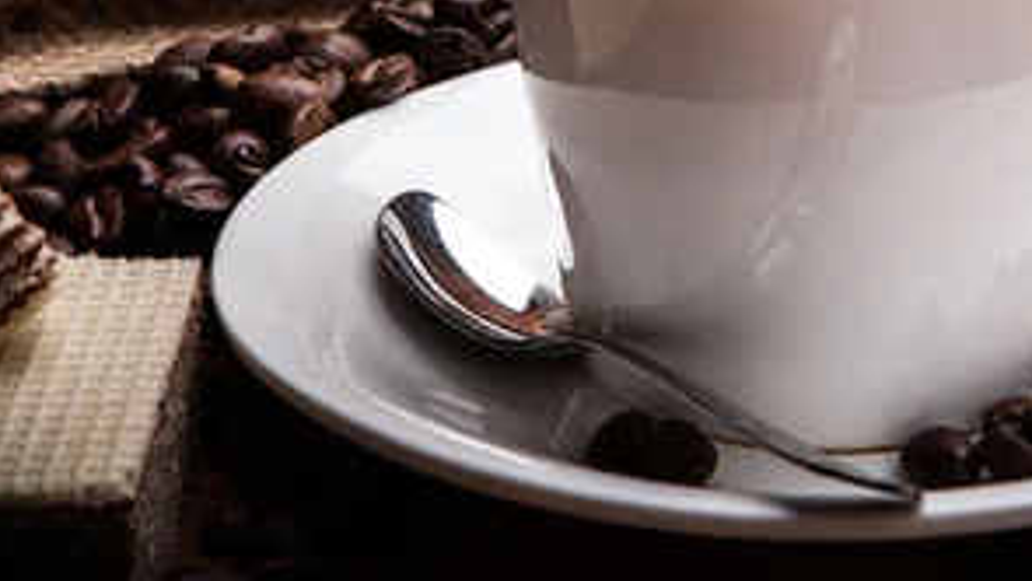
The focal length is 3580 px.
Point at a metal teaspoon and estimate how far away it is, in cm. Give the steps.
Pixel: (547, 323)
Endpoints: (379, 225), (918, 498)
Span in the image = √((918 − 379)² + (498 − 225)²) = 604 px
Real span ≈ 7.4 cm
Depth = focal length × real span ÷ span in the image = 3580 × 7.4 ÷ 604 = 43.9 cm
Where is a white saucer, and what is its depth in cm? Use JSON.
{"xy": [536, 425], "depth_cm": 42.0}
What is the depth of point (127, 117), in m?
0.51
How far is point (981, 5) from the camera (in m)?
0.40
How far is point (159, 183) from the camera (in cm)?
48.7
